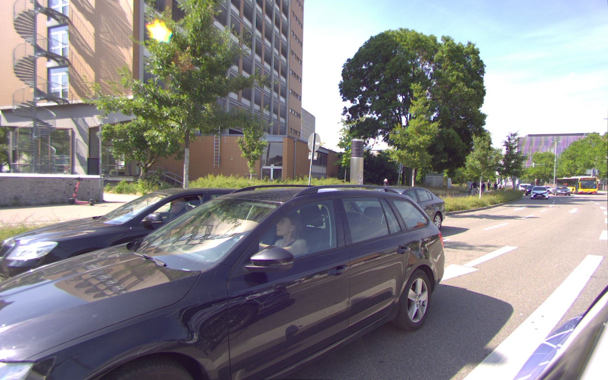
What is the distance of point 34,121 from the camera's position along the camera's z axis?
27.1 m

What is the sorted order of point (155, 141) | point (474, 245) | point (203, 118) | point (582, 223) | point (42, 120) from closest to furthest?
point (203, 118)
point (474, 245)
point (155, 141)
point (582, 223)
point (42, 120)

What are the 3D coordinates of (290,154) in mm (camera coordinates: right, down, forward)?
(-806, -2718, 27824)

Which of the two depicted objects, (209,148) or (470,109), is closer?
(209,148)

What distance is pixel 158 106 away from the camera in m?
7.14

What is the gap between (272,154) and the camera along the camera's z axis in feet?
101

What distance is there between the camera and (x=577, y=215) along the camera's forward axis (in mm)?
16025

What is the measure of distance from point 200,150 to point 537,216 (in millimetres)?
25196

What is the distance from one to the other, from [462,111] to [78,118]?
36.8 m

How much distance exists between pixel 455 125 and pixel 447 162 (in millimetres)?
4341

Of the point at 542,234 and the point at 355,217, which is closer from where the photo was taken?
the point at 355,217

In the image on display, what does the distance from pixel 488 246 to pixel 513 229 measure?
384 cm

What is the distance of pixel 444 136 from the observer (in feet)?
105

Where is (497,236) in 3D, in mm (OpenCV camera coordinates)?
(5754, 1397, 9156)

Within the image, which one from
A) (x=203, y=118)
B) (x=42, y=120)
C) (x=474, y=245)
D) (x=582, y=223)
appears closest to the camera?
(x=203, y=118)

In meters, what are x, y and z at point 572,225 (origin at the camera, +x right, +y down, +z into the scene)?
(10.36, 1.42, 11.96)

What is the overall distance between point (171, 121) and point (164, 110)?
0.55 m

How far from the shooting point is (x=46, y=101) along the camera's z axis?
1155 inches

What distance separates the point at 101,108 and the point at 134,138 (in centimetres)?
1883

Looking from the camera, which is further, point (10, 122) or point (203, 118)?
point (10, 122)

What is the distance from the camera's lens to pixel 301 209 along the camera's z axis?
2.73 m

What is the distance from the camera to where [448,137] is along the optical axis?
1241 inches

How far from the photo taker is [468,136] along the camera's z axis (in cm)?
3570
